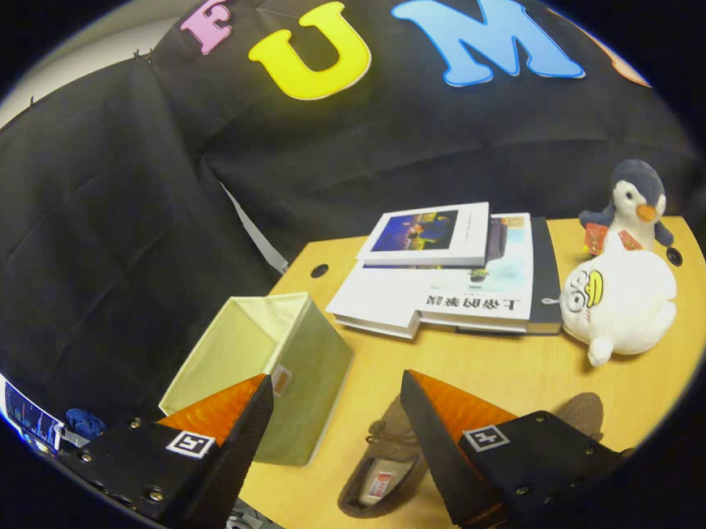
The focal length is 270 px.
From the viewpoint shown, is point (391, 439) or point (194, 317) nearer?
point (391, 439)

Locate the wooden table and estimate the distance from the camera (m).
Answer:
(523, 367), 0.283 m

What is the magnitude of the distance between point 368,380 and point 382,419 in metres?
0.084

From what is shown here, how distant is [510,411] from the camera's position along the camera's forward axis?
239mm

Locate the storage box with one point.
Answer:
(263, 367)

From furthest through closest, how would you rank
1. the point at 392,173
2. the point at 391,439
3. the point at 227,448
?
the point at 392,173, the point at 391,439, the point at 227,448

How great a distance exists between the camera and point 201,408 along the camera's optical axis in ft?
0.289

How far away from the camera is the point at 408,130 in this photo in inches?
21.21

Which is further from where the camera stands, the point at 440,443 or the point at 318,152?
the point at 318,152

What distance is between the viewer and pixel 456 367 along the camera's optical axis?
1.105 ft

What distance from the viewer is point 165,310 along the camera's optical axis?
78.4 cm

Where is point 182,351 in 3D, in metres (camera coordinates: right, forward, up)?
(-0.645, 0.813, -0.377)

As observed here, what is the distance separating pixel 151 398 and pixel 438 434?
1107 mm

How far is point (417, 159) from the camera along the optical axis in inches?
23.13

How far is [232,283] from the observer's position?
993 mm

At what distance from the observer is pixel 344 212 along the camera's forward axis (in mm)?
814

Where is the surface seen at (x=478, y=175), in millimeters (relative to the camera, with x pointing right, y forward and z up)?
(295, 541, 239)

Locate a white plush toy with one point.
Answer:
[620, 306]

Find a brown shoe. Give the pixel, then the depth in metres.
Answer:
(381, 468), 0.240 metres

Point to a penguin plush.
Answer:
(632, 205)

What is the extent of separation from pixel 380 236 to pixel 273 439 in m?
0.453

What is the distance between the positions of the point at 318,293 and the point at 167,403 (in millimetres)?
453
